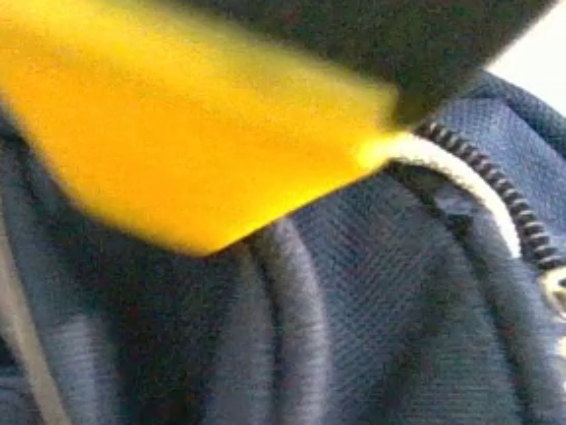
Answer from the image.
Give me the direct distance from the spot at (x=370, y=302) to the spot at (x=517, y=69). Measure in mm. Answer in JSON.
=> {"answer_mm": 139}
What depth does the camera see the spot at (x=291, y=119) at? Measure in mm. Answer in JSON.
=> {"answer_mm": 47}
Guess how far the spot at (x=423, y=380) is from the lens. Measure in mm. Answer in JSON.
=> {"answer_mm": 110}
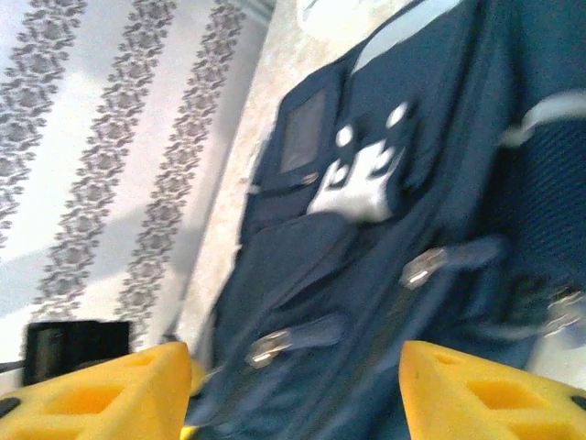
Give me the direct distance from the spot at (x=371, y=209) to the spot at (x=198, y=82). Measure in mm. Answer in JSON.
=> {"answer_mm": 627}
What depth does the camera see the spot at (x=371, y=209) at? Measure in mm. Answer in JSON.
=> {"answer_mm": 220}
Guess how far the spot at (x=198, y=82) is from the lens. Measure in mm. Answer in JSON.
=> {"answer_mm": 728}
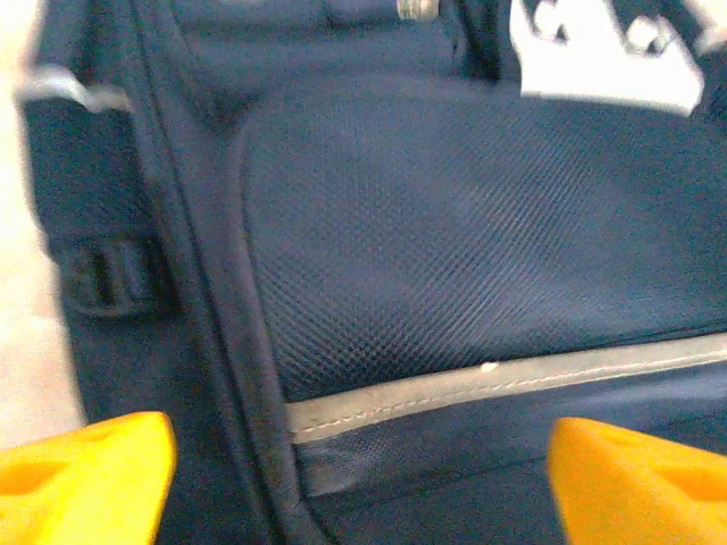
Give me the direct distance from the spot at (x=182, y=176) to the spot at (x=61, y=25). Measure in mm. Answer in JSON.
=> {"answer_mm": 124}
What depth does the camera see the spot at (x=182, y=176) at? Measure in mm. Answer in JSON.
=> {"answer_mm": 155}
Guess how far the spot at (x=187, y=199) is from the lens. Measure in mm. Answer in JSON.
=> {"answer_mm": 150}
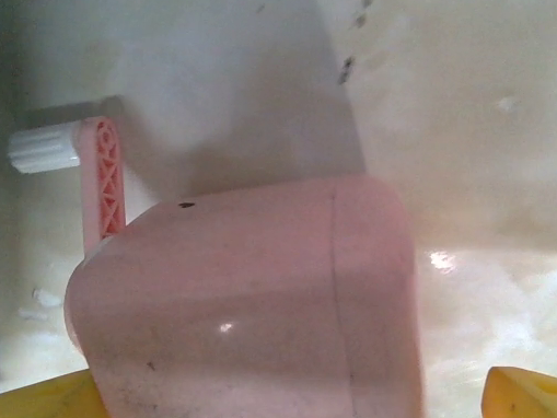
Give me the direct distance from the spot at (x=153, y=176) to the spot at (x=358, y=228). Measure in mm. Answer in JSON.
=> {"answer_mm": 71}
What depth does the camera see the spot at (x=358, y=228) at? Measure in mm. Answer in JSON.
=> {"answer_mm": 73}
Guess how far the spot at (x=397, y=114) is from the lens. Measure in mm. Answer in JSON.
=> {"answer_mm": 107}
